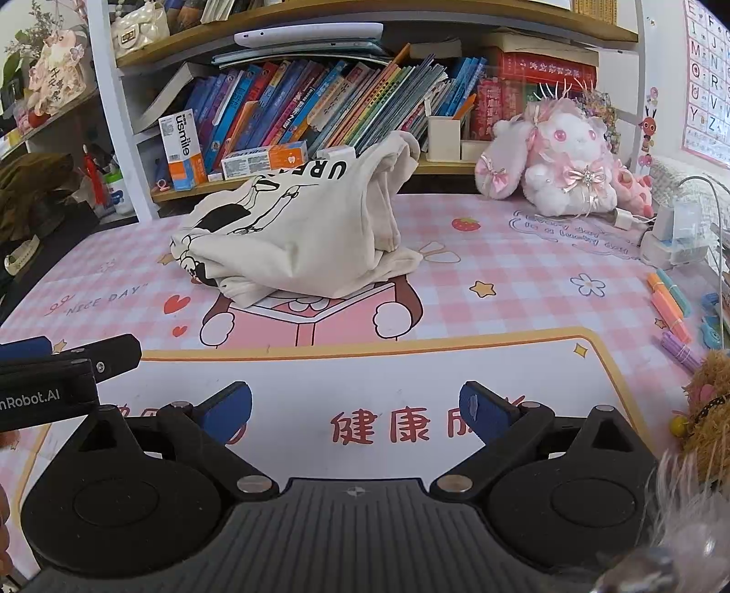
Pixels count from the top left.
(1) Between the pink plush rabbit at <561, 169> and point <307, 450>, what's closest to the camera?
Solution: Point <307, 450>
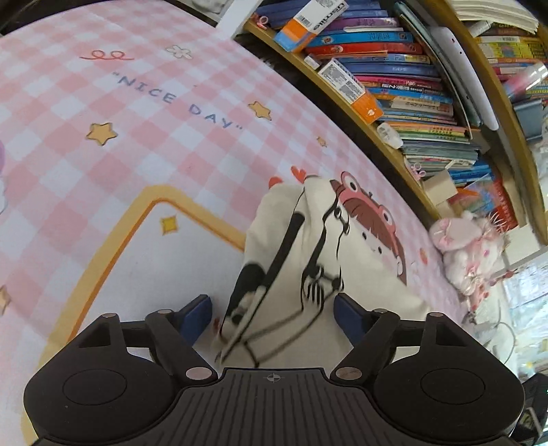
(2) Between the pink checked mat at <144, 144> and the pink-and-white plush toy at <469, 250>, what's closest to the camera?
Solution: The pink checked mat
